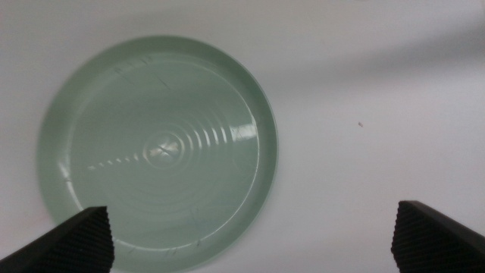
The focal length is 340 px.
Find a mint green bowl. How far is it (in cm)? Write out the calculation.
Position in the image: (157, 150)
Edge pixels: (68, 80), (250, 222)
Apparent size = sqrt((250 - 68)^2 + (222 - 80)^2) = 231 px
Physical size ≈ 18.1 cm
Distance = focal length * physical size / apparent size = 340 * 18.1 / 231 = 26.6 cm
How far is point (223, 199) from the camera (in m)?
0.263
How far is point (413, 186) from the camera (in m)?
0.264
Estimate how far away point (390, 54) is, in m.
0.281
